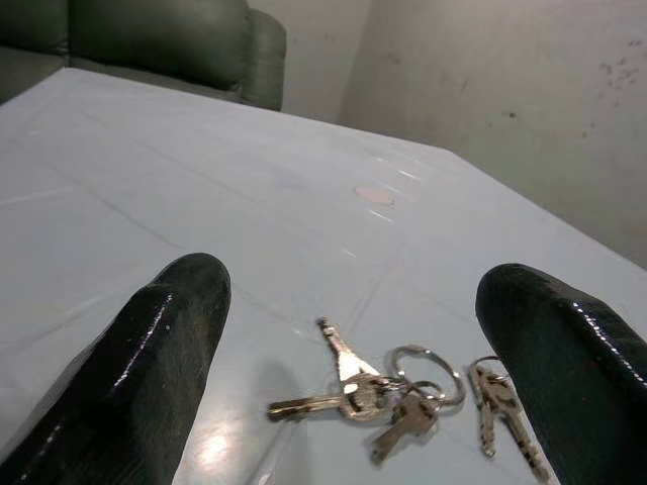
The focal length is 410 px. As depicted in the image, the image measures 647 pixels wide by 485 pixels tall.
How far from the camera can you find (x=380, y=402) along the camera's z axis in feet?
0.628

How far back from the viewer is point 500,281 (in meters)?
0.095

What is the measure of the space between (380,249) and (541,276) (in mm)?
266

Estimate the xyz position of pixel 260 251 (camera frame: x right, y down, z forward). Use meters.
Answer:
(-0.050, 0.006, 0.290)

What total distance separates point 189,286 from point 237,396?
0.109 meters

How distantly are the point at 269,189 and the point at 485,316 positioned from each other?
1.075ft

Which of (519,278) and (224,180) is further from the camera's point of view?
(224,180)

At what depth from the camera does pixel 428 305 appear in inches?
11.37

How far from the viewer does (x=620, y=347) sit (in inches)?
2.52

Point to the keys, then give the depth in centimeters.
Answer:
(389, 388), 20.0 centimeters

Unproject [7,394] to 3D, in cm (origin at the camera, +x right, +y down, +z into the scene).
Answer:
(-11.5, 5.4, 14.6)

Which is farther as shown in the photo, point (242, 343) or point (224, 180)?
point (224, 180)

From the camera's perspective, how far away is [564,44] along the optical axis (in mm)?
914

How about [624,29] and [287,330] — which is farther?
[624,29]

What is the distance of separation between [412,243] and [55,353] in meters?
0.295

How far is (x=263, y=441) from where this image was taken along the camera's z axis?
0.159 metres

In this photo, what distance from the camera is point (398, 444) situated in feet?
0.577

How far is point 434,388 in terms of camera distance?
0.212 m
